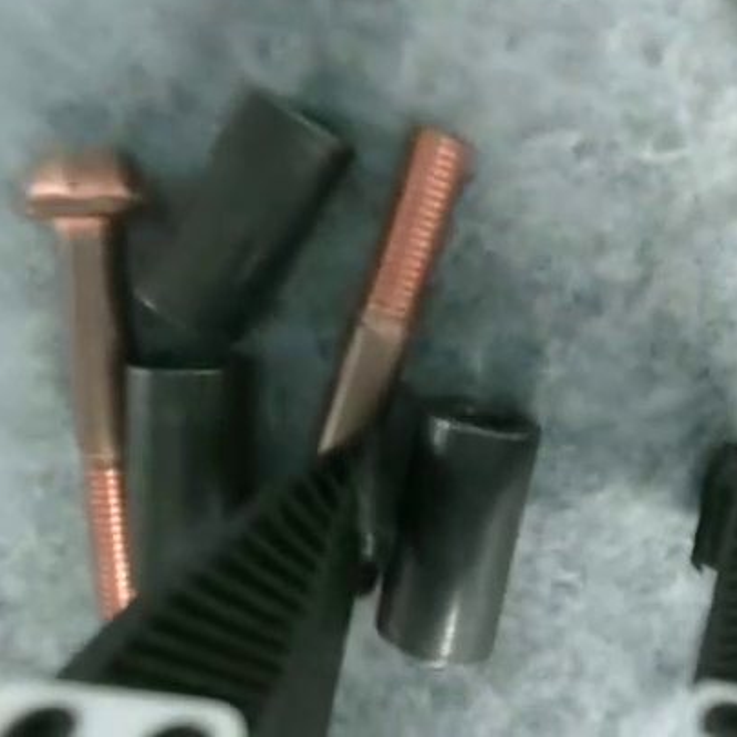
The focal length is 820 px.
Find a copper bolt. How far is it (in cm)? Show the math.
Position in the image: (436, 172)
Edges: (346, 441), (447, 134)
Size in the image = sqrt((447 - 346)^2 + (441 - 134)^2) = 323 px
True size ≈ 4.4 cm
Distance from the camera = focal length * true size / size in the image = 820 * 4.4 / 323 = 11.2 cm
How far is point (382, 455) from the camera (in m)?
0.12
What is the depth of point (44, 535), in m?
0.13
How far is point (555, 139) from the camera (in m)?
0.11
